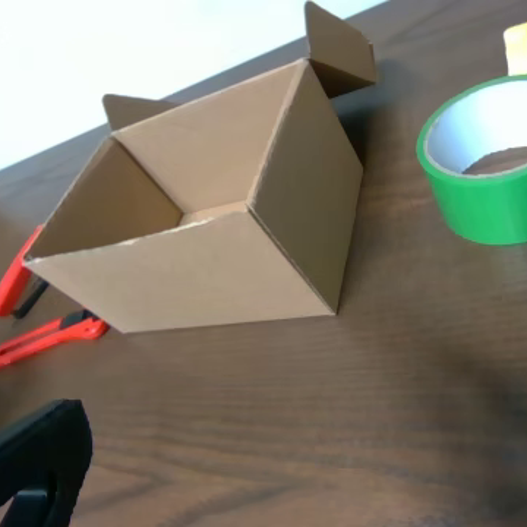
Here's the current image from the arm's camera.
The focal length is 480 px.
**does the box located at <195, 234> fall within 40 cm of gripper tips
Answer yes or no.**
Yes.

